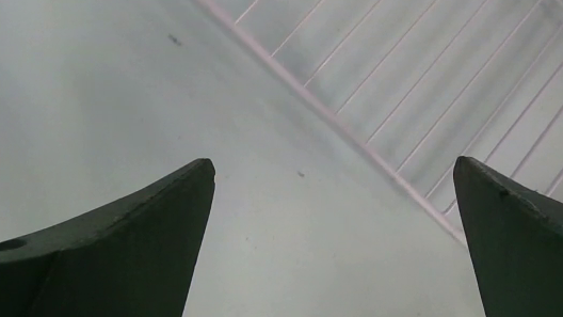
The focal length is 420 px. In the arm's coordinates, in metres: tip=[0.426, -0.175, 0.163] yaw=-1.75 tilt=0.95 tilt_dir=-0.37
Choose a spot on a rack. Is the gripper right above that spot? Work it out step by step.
Rack: at (446, 4)
Spot straight below the gripper: (281, 144)
Offset right in the image ≈ 0.128 m
Offset up in the image ≈ 0.105 m
Image right, in the arm's axes = (cos(yaw), sin(yaw)) = (cos(-1.75), sin(-1.75)) = (-0.178, -0.984)
Image up, in the arm's axes = (-sin(yaw), cos(yaw)) = (0.984, -0.178)
Move = offset right · image right + offset up · image up = 0.128 · (-0.178, -0.984) + 0.105 · (0.984, -0.178) = (0.081, -0.145) m
Target = tip + move = (0.426, -0.175) + (0.081, -0.145) = (0.507, -0.320) m
Distance to move = √(0.081² + (-0.145)²) = 0.166 m
Lined up (within 0.02 m)? 0.166 ≥ 0.02, so no
